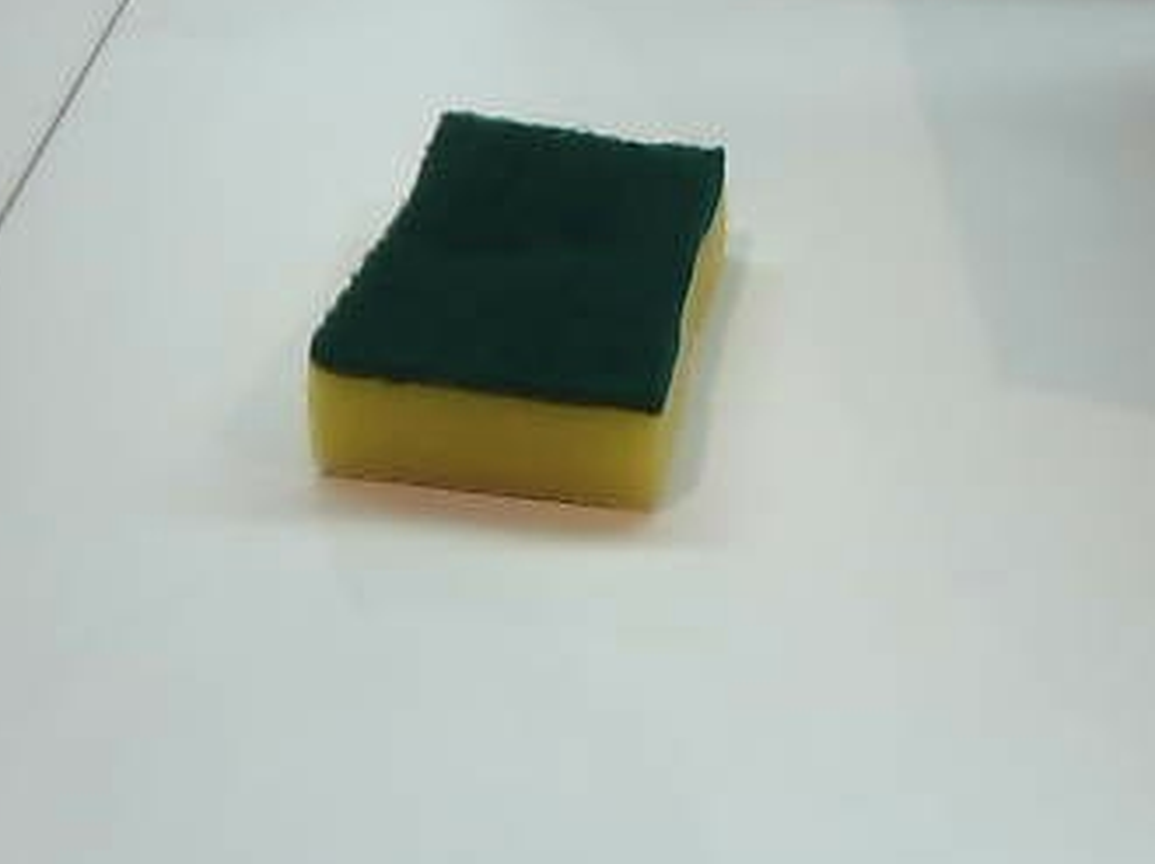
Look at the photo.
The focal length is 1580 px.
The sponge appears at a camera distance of 313 mm.
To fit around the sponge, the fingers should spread 70 mm.
